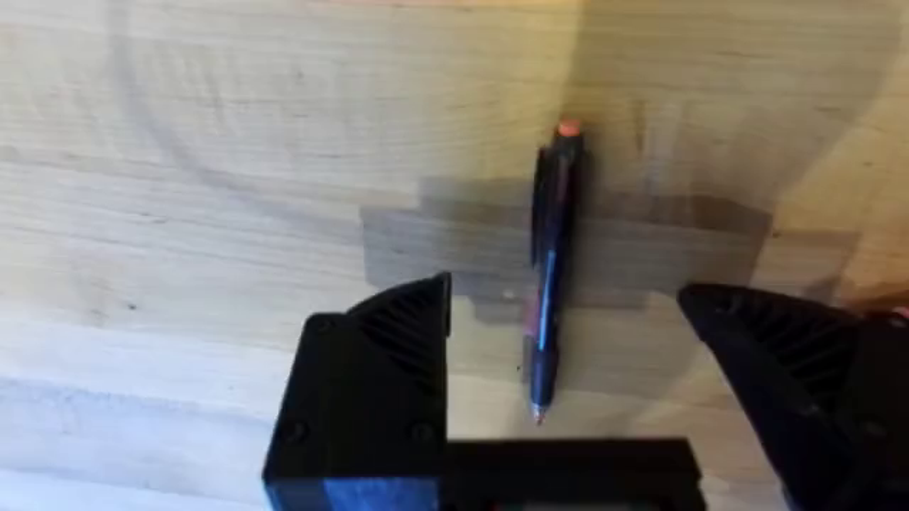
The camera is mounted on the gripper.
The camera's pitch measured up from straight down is 32 degrees.
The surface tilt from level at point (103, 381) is 0 degrees.
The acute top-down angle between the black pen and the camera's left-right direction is 89 degrees.
